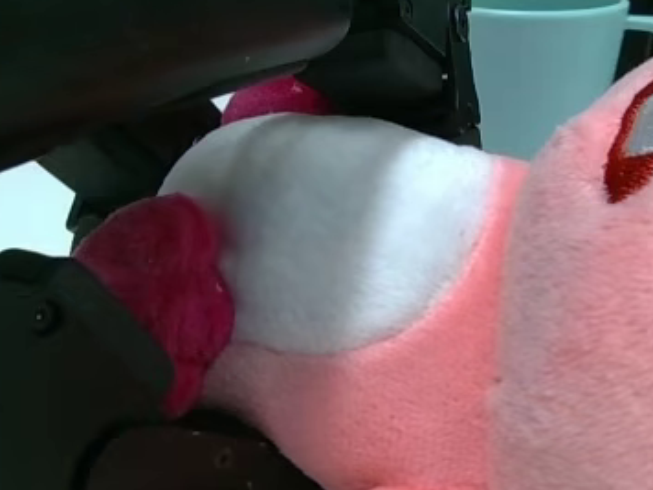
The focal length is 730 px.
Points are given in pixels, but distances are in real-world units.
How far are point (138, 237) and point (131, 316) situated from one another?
15 mm

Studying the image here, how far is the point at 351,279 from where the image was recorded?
10.2 centimetres

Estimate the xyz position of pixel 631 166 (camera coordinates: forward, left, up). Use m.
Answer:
(0.083, -0.036, 0.009)

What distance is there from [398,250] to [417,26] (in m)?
0.044

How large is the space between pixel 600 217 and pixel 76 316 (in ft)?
0.206

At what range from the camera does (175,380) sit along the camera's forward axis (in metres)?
0.099

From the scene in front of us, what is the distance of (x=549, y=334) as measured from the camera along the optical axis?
82 mm

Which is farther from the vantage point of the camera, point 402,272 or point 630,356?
point 402,272

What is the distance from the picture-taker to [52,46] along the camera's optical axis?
6.5 centimetres

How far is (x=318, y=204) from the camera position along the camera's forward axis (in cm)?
10.8

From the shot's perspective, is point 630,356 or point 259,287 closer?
point 630,356

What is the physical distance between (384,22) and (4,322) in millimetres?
75

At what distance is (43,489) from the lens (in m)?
0.086

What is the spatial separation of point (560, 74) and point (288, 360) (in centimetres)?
22.1

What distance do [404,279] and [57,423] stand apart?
1.85 inches

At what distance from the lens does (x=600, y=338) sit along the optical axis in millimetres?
76

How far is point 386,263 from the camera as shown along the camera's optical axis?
101 mm

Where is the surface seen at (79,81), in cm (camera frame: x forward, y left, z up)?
(6.8, 2.3, 1.5)

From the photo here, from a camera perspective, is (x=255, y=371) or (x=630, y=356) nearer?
(x=630, y=356)

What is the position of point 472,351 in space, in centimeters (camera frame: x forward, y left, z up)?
(9.4, -1.9, -1.4)

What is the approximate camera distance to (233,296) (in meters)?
0.110
